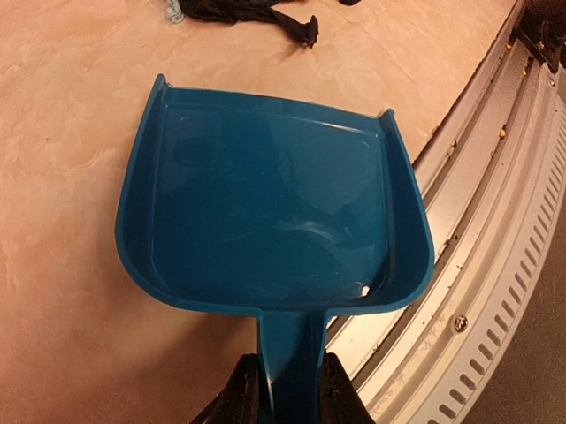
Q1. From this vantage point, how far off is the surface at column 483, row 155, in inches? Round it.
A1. 7 inches

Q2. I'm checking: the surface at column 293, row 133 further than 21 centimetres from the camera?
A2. no

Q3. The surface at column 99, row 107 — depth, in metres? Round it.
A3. 0.14 metres

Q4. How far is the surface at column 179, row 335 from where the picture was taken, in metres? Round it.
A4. 0.13 metres

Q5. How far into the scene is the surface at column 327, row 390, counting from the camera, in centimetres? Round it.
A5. 7 centimetres

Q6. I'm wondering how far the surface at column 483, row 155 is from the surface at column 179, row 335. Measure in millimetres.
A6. 212 millimetres

